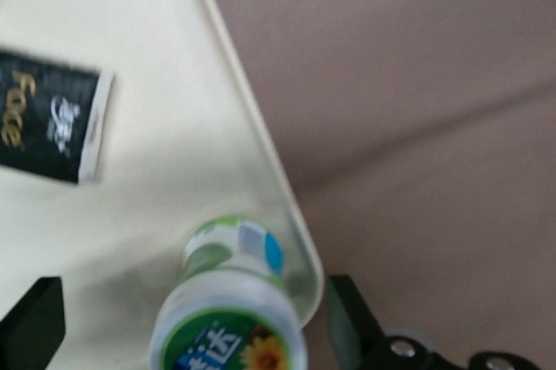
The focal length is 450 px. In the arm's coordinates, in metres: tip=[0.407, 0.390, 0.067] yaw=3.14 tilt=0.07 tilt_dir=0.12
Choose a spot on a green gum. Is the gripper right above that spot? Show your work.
Green gum: pixel (229, 334)
Spot straight below the gripper: (199, 280)
Gap right in the picture ≈ 0.011 m
Gap up in the picture ≈ -0.016 m
Picture right, in the arm's axes = (cos(yaw), sin(yaw)) = (cos(3.14), sin(3.14)) = (-1.000, 0.002)
Picture up, in the arm's axes = (-sin(yaw), cos(yaw)) = (-0.002, -1.000)
Move = gap right × picture right + gap up × picture up = 0.011 × (-1.000, 0.002) + (-0.016) × (-0.002, -1.000) = (-0.011, 0.016) m
Target = tip + move = (0.407, 0.390) + (-0.011, 0.016) = (0.396, 0.406) m
Distance to move = √((-0.011)² + 0.016²) = 0.019 m
Lined up (within 0.02 m)? 0.019 < 0.02, so yes
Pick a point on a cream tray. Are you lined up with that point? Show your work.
Cream tray: pixel (23, 230)
Spot straight below the gripper: (199, 280)
Gap right in the picture ≈ -0.103 m
Gap up in the picture ≈ -0.011 m (measured in the arm's xy plane; from this camera angle, the point appears above the landing spot)
Picture right, in the arm's axes = (cos(yaw), sin(yaw)) = (cos(3.14), sin(3.14)) = (-1.000, 0.002)
Picture up, in the arm's axes = (-sin(yaw), cos(yaw)) = (-0.002, -1.000)
Move = gap right × picture right + gap up × picture up = -0.103 × (-1.000, 0.002) + (-0.011) × (-0.002, -1.000) = (0.103, 0.011) m
Target = tip + move = (0.407, 0.390) + (0.103, 0.011) = (0.510, 0.401) m
Distance to move = √(0.103² + 0.011²) = 0.104 m
Lined up (within 0.02 m)? 0.104 ≥ 0.02, so no
